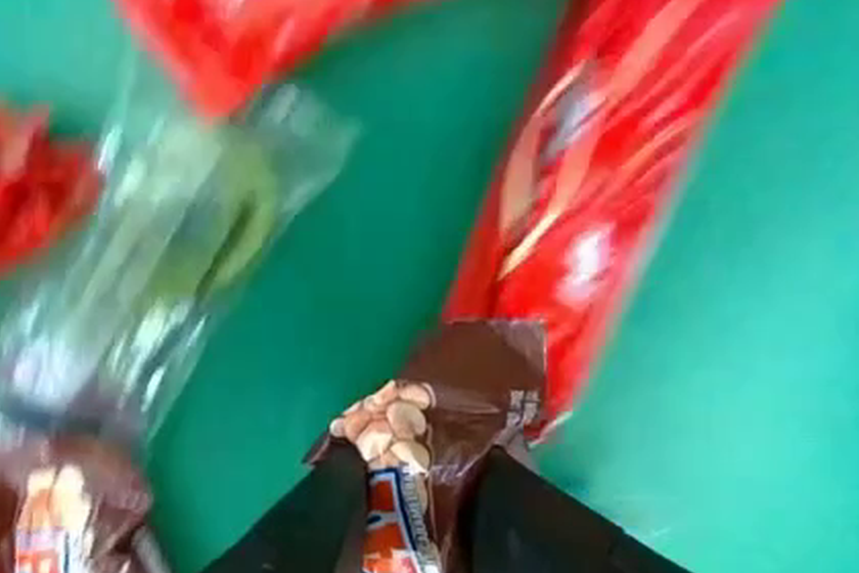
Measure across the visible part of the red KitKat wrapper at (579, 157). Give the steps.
True span ≈ 2.7 cm
Endpoints: (520, 127), (669, 204)
Span in pixels = sqrt((669 - 520)^2 + (204 - 127)^2) = 168 px
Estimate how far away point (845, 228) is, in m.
0.126
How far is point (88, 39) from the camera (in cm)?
10.8
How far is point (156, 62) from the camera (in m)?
0.103
